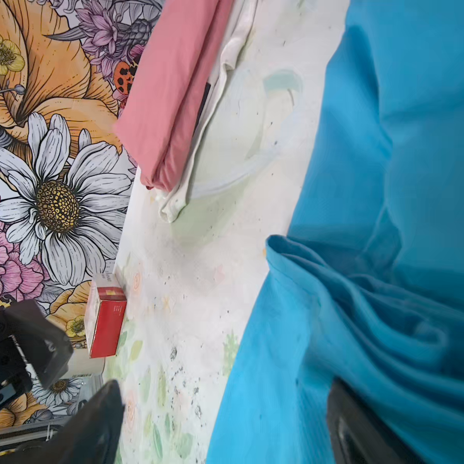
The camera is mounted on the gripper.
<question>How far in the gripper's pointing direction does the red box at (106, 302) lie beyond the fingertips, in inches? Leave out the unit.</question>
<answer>11.6</answer>
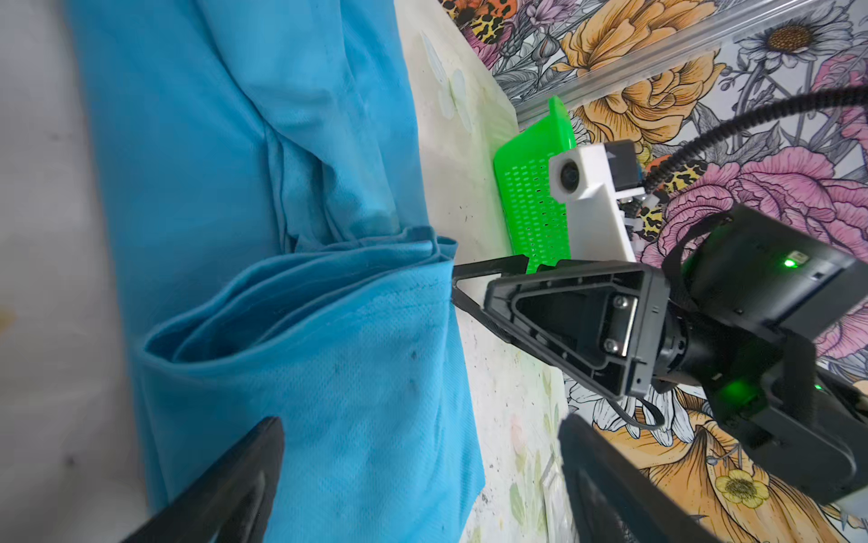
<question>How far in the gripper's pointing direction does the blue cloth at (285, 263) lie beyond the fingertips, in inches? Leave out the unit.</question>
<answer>1.4</answer>
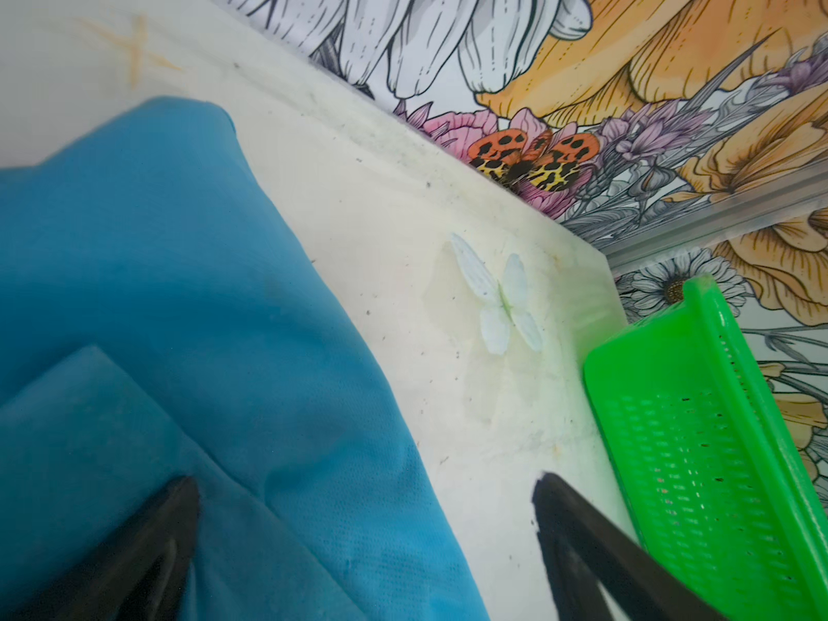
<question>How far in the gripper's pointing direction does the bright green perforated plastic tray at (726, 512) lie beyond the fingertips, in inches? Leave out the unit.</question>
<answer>3.4</answer>
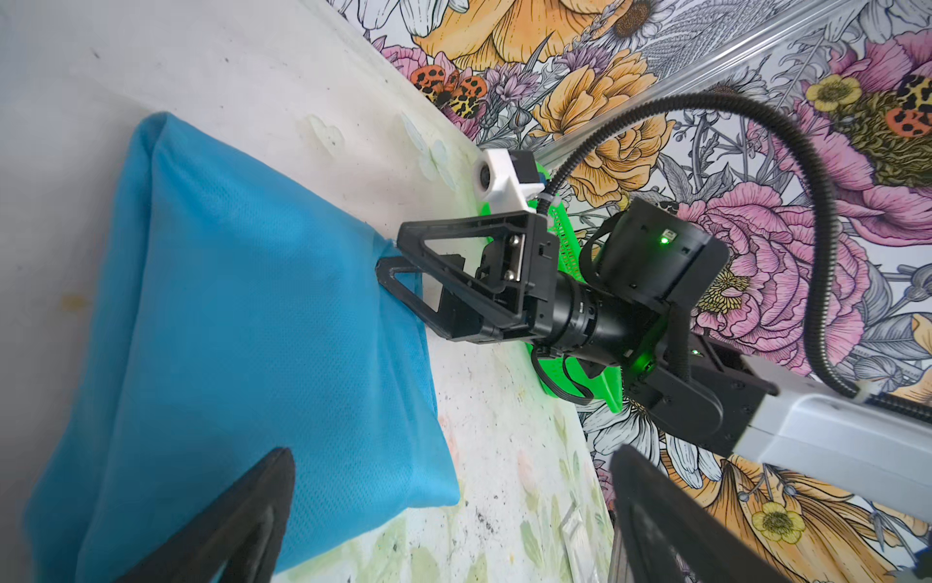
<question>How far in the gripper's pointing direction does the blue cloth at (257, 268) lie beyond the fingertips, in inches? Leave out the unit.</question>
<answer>3.2</answer>
